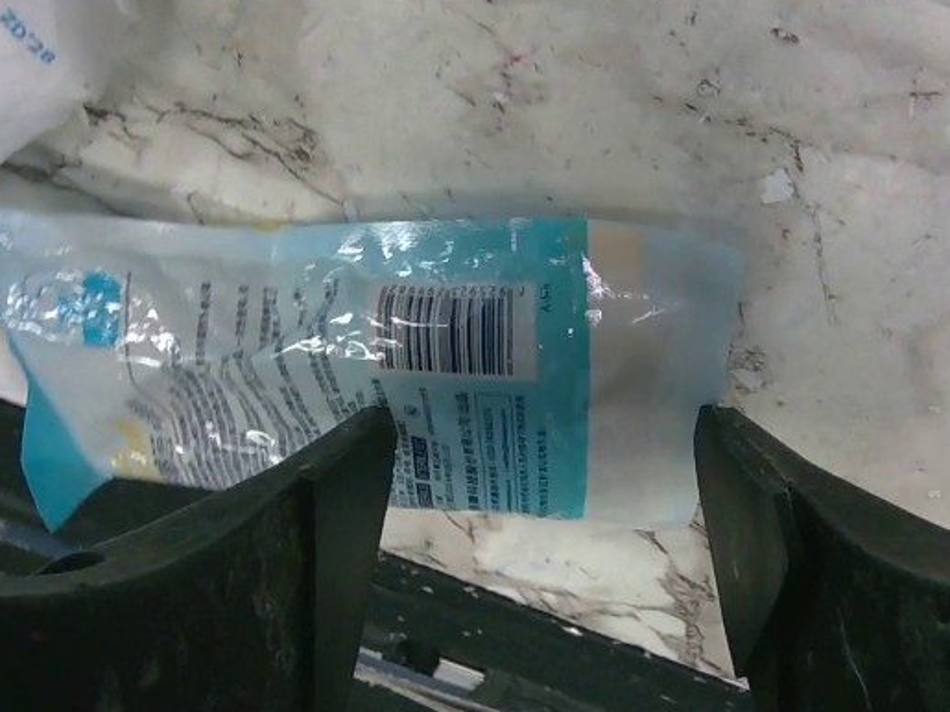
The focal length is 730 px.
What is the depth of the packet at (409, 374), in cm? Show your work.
Actual span: about 14.4 cm
Endpoints: (24, 368), (721, 380)
Span in pixels = sqrt((721 - 24)^2 + (380 - 368)^2) = 697 px
Distance = focal length * actual span / span in pixels = 730 * 14.4 / 697 = 15.1 cm
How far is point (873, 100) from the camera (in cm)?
12.1
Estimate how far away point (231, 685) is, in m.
0.077
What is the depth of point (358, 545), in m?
0.122
